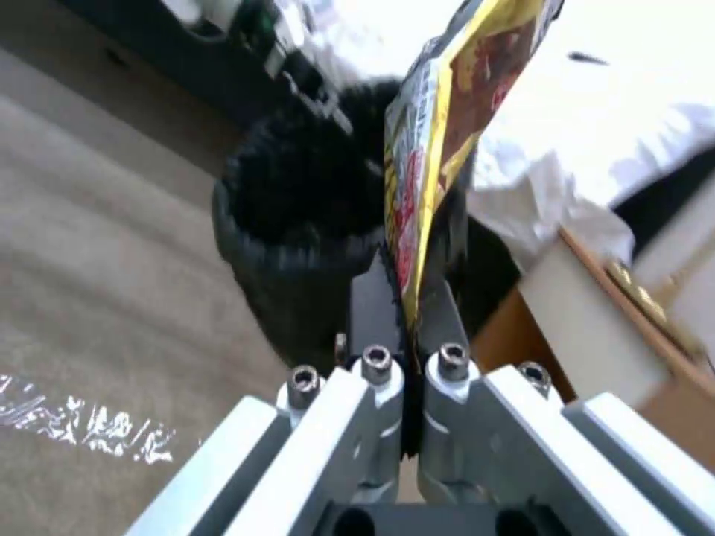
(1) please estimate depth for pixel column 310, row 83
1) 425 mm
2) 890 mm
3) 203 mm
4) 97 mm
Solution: 1)
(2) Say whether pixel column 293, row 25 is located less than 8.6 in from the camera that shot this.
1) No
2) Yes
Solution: 1)
